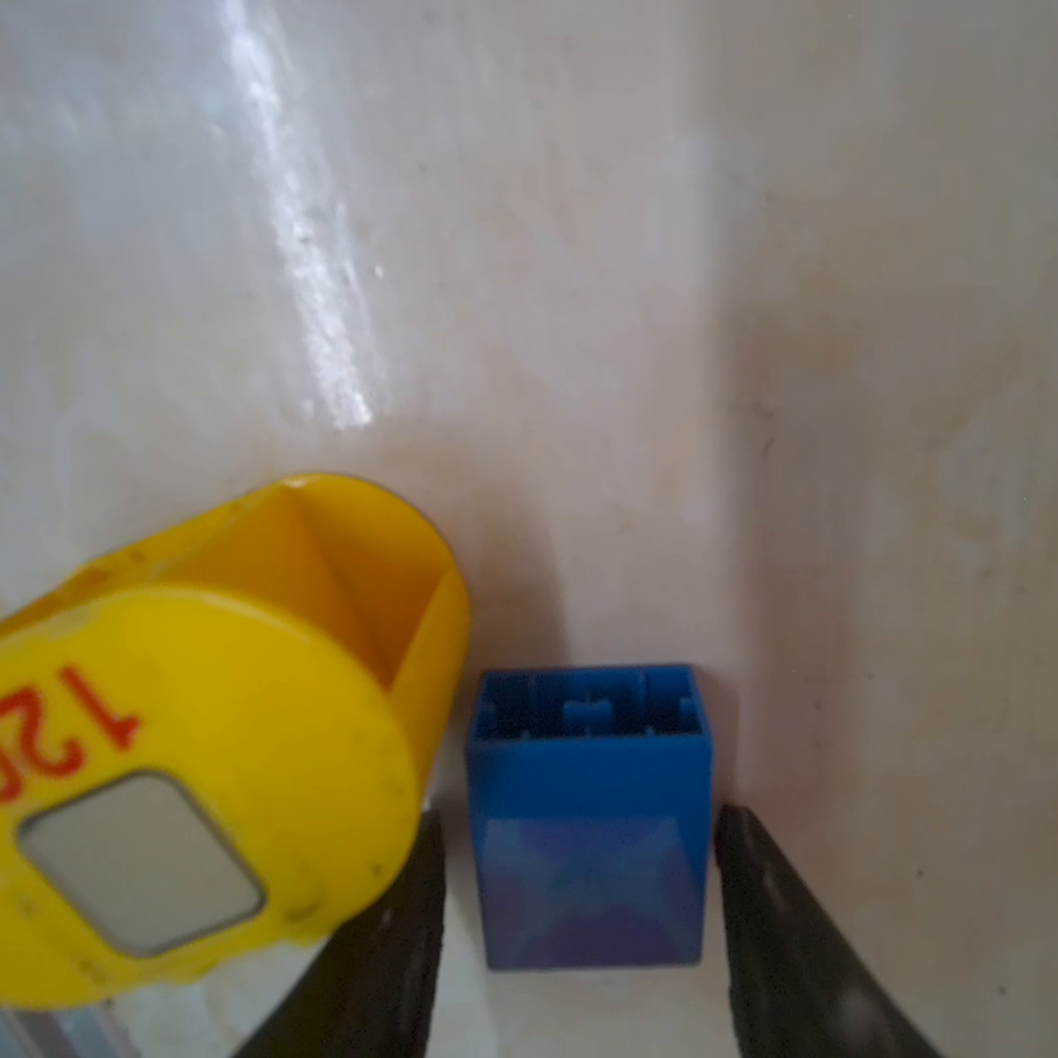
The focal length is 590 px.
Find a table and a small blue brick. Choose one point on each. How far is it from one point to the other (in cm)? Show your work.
Table: at (1009, 367), depth ≈ 7.5 cm
Small blue brick: at (591, 816), depth ≈ 7.8 cm
Gap across the image ≈ 7.6 cm
Depth gap = 7.8 - 7.5 = 0.3 cm
Total distance = √(gap across the image² + depth gap²) = √(7.6² + 0.3²) = 7.6 cm
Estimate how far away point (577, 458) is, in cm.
7.9
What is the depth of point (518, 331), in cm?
7.4
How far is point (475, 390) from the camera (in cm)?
7.6
